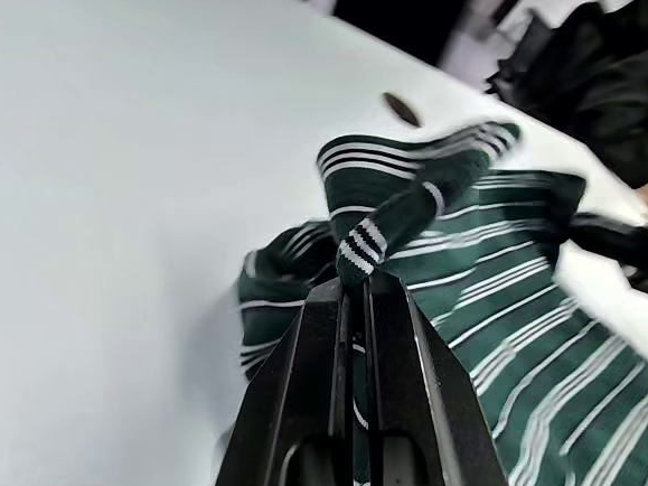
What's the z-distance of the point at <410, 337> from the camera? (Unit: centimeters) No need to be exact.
It's 7 cm away.
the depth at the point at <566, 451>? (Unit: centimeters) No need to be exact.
About 19 cm from the camera.
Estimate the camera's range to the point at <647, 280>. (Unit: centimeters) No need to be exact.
Roughly 25 cm.
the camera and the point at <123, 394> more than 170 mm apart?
no
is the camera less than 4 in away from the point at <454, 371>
yes
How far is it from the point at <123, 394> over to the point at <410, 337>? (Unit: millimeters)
The distance is about 115 mm.
